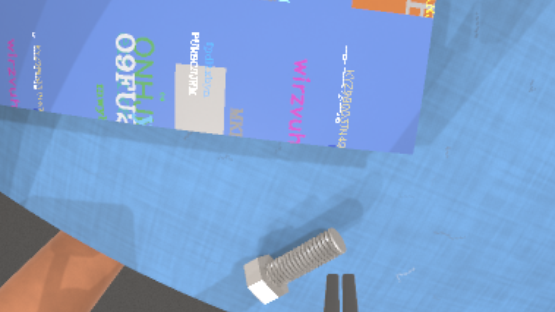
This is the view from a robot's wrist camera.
From the end effector fingertips to the bolt it is thirty-five millimetres.
To face the surface at (109,185) head-on, the hand should translate eighty-six millimetres to the left and ten millimetres up.
Along the tool axis, the surface at (109,185) sits beyond the tool tip by forty millimetres.
